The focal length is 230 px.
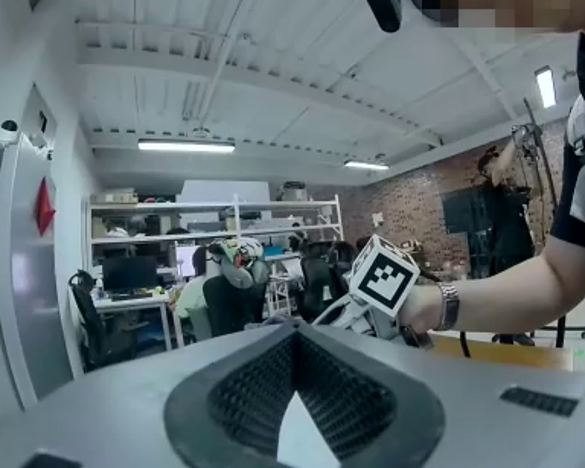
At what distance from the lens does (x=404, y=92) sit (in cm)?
243.4

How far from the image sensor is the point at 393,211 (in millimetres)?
4794

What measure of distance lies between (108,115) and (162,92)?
2.755 feet

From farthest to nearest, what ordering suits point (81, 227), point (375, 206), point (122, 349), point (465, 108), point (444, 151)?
point (375, 206) > point (444, 151) > point (465, 108) > point (81, 227) > point (122, 349)

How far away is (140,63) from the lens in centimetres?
139.4

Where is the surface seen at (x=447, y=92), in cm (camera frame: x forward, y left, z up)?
(237.5, -205.2, 183.4)

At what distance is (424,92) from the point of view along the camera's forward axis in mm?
2410

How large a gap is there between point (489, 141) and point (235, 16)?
436.7 centimetres

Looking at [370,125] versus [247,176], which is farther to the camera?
[247,176]

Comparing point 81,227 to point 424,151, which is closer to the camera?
point 81,227

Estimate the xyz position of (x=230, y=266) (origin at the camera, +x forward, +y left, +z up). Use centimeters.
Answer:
(132.7, 36.1, -19.0)

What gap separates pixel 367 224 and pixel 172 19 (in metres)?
5.122

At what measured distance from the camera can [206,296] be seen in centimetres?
135.4

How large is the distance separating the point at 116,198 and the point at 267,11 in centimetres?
256.9

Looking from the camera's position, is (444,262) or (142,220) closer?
(142,220)

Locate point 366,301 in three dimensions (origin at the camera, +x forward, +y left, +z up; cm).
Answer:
(26.1, -8.6, -8.0)

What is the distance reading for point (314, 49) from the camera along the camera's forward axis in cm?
173.0

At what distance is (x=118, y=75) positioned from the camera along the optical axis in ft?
5.218

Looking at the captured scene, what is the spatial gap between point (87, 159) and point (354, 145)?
14.086 feet

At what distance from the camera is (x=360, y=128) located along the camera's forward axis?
3.413m

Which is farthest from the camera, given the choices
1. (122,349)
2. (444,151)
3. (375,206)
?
(375,206)

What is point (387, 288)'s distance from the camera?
257mm

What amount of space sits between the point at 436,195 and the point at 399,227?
3.381 ft
